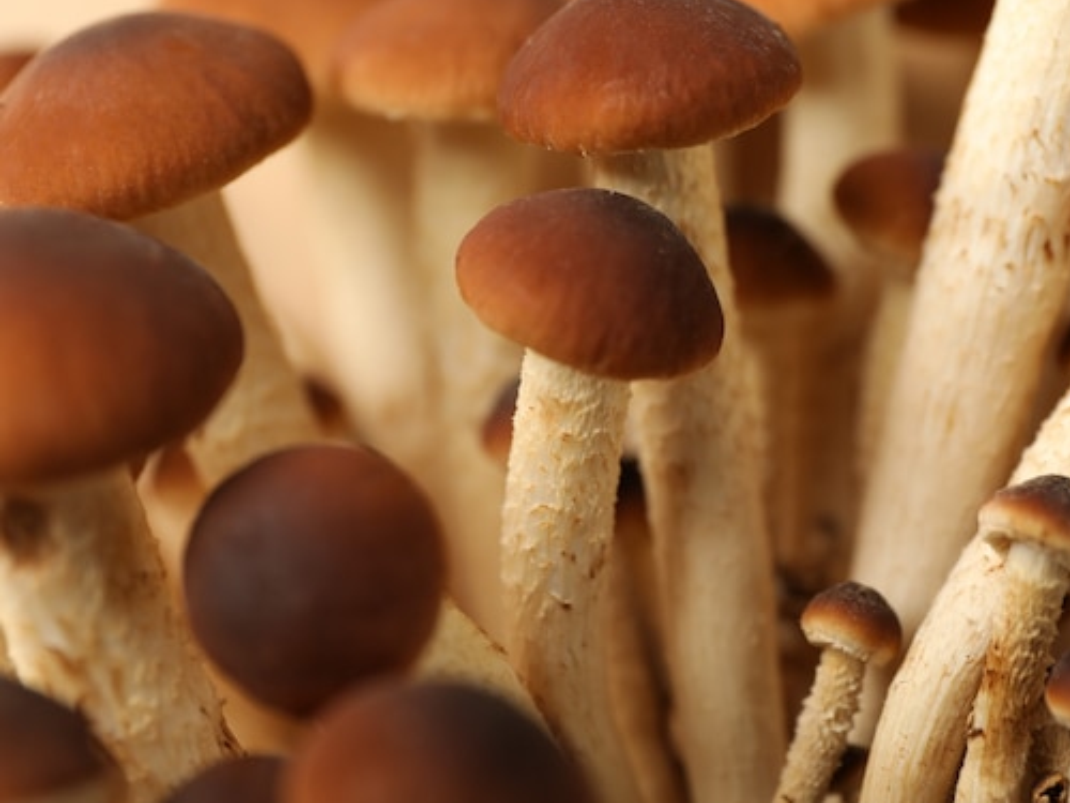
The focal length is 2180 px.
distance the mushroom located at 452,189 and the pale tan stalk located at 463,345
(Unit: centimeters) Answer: 1.9
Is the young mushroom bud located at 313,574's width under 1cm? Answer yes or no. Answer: No
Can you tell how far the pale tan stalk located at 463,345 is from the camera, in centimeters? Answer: 26.6
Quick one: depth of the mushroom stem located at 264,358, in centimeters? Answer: 24.7
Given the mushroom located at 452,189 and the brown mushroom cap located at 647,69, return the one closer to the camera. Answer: brown mushroom cap
